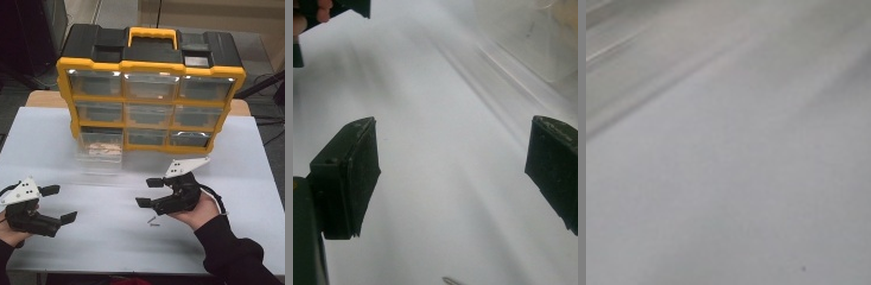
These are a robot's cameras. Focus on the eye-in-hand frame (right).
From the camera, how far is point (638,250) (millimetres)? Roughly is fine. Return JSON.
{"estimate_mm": 176}
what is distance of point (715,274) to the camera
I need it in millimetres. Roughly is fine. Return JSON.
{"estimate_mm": 177}
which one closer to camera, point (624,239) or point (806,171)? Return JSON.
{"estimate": "point (624,239)"}
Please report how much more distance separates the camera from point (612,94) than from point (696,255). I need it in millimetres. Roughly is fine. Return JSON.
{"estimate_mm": 45}
